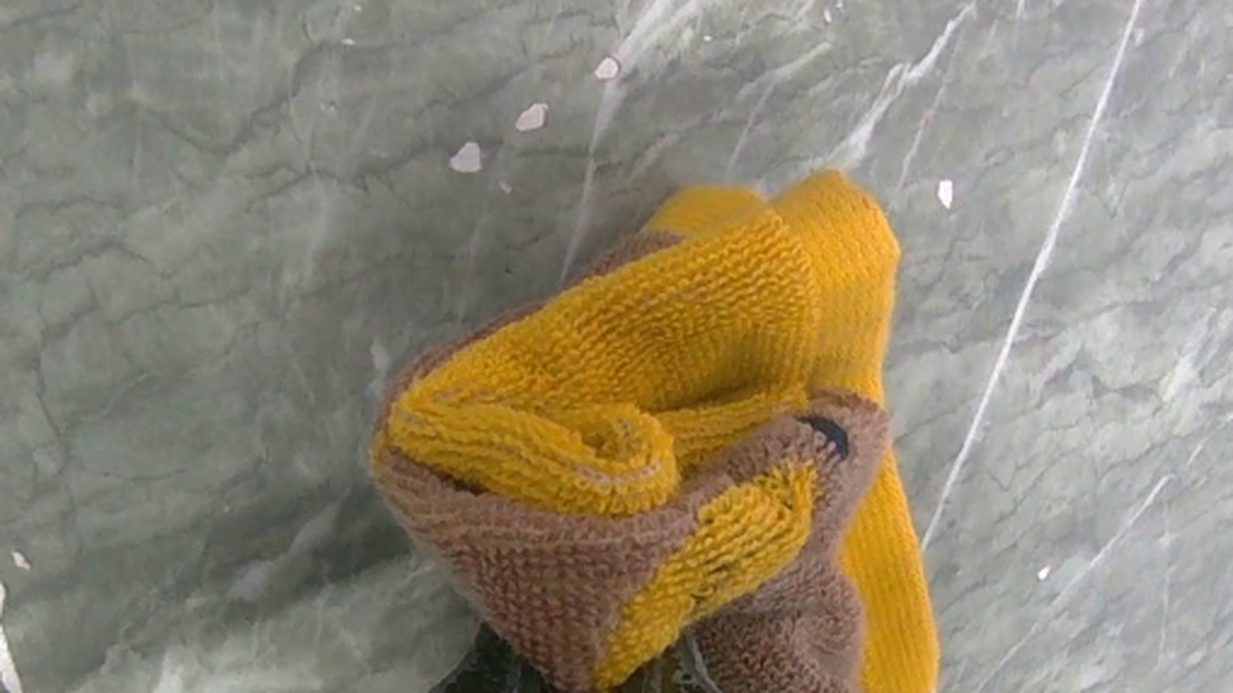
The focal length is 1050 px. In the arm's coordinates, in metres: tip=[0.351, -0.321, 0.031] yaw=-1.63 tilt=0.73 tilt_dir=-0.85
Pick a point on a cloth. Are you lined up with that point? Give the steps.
Cloth: pixel (633, 454)
Going straight down, the gripper lands at: (524, 538)
Gap right in the picture: about -0.011 m (measured in the arm's xy plane; from this camera angle, the point appears right of the landing spot)
Gap up in the picture: about 0.033 m
Picture right, in the arm's axes = (cos(yaw), sin(yaw)) = (cos(-1.63), sin(-1.63)) = (-0.059, -0.998)
Picture up, in the arm's axes = (-sin(yaw), cos(yaw)) = (0.998, -0.059)
Move = gap right * picture right + gap up * picture up = -0.011 * (-0.059, -0.998) + 0.033 * (0.998, -0.059) = (0.034, 0.009) m
Goal = tip + move = (0.351, -0.321) + (0.034, 0.009) = (0.385, -0.312) m
Length of the move = sqrt(0.034^2 + 0.009^2) = 0.035 m
Lined up (within 0.02 m)? 0.035 >= 0.02, so no
